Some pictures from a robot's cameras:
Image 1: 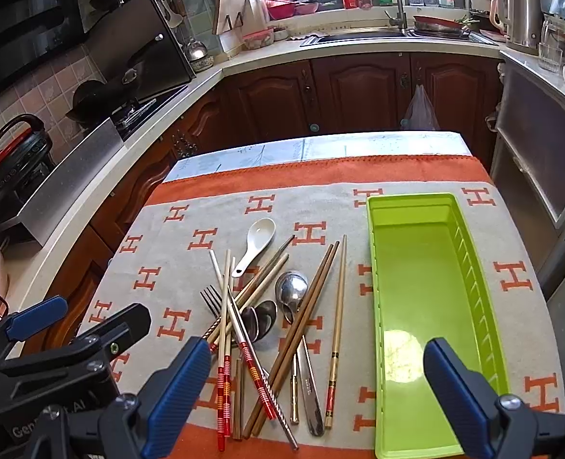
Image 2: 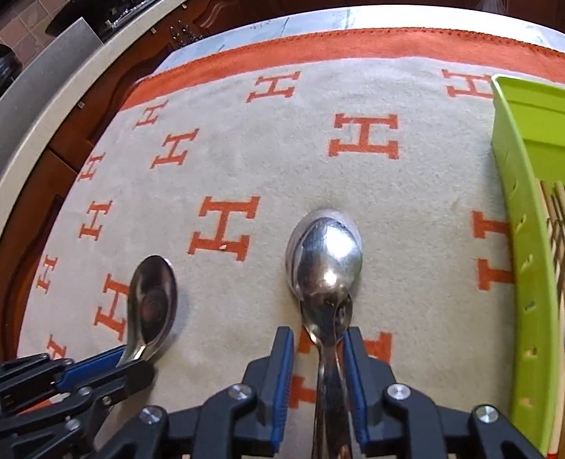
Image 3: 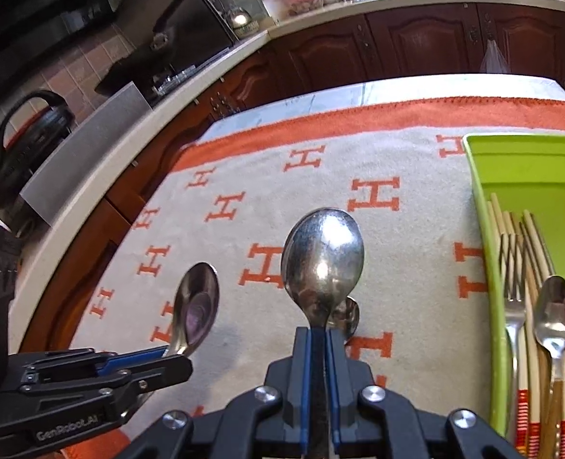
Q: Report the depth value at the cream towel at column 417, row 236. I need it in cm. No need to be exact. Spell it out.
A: twenty centimetres
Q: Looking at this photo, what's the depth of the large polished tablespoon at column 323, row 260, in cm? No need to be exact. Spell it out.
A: thirteen centimetres
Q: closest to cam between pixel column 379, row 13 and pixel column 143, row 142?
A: pixel column 143, row 142
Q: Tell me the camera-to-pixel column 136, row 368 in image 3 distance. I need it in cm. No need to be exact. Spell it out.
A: fifteen centimetres
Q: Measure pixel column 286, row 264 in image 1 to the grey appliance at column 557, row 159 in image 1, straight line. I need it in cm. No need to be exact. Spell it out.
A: seventy-seven centimetres
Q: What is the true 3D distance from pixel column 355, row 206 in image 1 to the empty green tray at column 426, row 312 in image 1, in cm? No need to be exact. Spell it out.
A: twenty centimetres
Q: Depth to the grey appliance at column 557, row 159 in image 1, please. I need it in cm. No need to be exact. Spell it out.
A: fifty-one centimetres
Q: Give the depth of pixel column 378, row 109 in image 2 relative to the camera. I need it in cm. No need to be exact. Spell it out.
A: twenty centimetres
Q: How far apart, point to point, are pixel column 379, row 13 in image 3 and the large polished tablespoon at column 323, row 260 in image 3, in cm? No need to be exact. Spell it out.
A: ninety-seven centimetres
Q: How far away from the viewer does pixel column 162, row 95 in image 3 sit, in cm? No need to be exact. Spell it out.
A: sixty-nine centimetres
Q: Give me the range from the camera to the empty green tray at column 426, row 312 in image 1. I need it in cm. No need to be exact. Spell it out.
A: twenty-eight centimetres
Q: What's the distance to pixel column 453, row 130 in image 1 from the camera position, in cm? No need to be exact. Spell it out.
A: one hundred one centimetres
